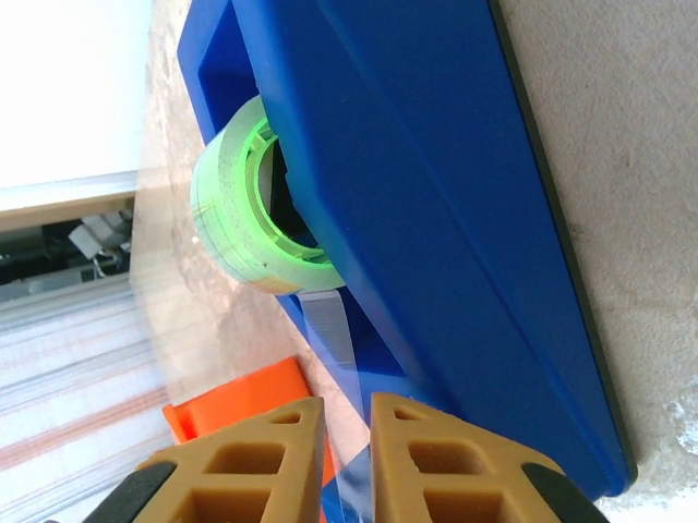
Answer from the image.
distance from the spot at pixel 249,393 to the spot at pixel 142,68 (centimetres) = 42
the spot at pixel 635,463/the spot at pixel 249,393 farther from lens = spot at pixel 249,393
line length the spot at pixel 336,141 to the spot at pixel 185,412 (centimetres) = 21
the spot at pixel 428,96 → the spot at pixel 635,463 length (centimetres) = 11
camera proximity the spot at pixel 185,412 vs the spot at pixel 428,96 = spot at pixel 428,96
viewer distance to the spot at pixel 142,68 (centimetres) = 48
